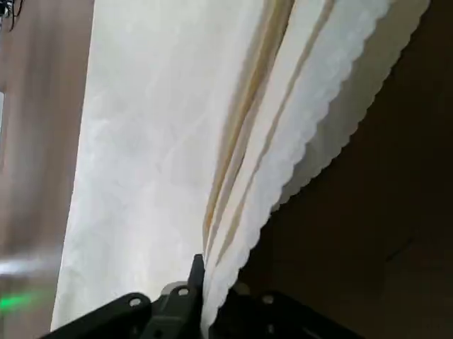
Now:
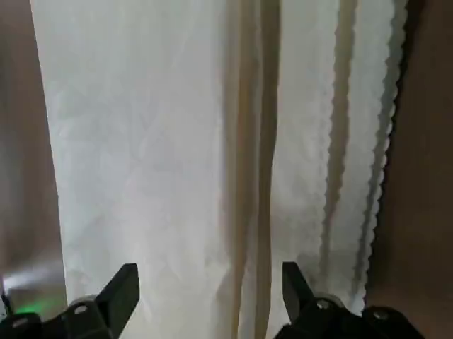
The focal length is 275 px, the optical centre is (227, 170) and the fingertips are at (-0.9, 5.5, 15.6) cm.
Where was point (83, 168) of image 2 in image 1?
[104, 169]
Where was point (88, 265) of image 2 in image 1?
[87, 264]
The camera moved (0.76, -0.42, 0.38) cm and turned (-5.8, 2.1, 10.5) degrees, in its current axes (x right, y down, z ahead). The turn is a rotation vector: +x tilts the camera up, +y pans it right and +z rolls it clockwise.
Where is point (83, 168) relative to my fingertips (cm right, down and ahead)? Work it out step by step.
Match in image 1: (104, 169)
Lens distortion: small
Without the rotation = (104, 169) rotated by (5.8, -2.1, -10.5) degrees = (91, 165)
Parallax in x = 91 − 83 = 8 px, too small to triangulate
Estimated depth ≈ 31.8 cm
Right of the camera ≈ -16.8 cm
Down from the camera ≈ -0.3 cm
Offset = (right, down, depth) − fingertips = (-16.8, -0.3, 31.8) − (-0.9, 5.5, 15.6) = (-15.9, -5.8, 16.2) cm
Between the fingers? no
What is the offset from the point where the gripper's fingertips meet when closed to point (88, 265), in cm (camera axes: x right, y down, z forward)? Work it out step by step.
Match in image 1: (87, 264)
Lens distortion: small
Without the rotation = (87, 264) rotated by (5.8, -2.1, -10.5) degrees = (96, 260)
Parallax in x = 96 − 88 = 8 px, too small to triangulate
Estimated depth ≈ 34.5 cm
Right of the camera ≈ -17.6 cm
Down from the camera ≈ 12.0 cm
Offset = (right, down, depth) − fingertips = (-17.6, 12.0, 34.5) − (-0.9, 5.5, 15.6) = (-16.7, 6.5, 18.9) cm
Between the fingers? no
